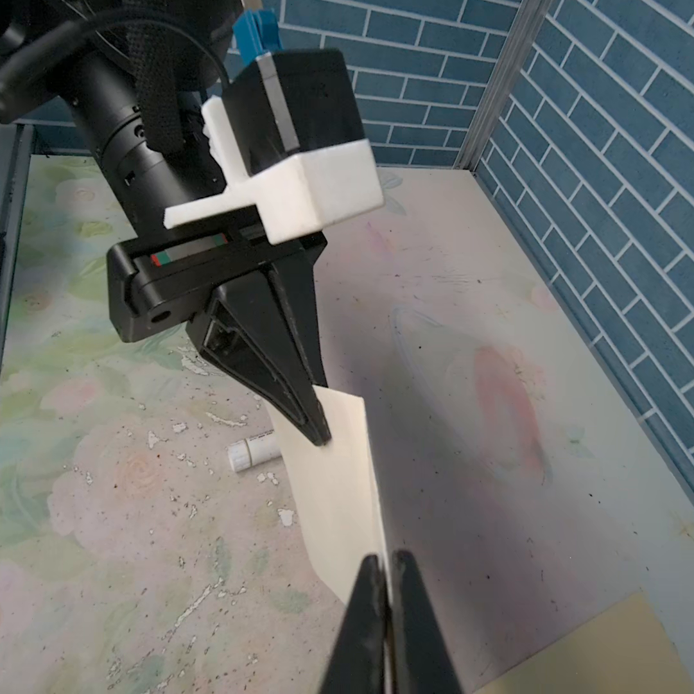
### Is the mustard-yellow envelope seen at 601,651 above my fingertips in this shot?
No.

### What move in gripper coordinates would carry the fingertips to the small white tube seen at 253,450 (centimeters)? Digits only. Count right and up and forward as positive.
-11.6, -19.1, 25.3

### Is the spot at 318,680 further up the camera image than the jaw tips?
No.

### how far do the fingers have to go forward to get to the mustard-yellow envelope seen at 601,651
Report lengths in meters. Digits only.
0.173

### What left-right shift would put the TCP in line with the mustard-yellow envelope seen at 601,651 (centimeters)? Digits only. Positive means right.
21.0

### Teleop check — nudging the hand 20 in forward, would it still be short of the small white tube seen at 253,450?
No.

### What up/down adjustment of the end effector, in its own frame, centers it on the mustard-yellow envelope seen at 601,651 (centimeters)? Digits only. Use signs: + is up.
-35.1

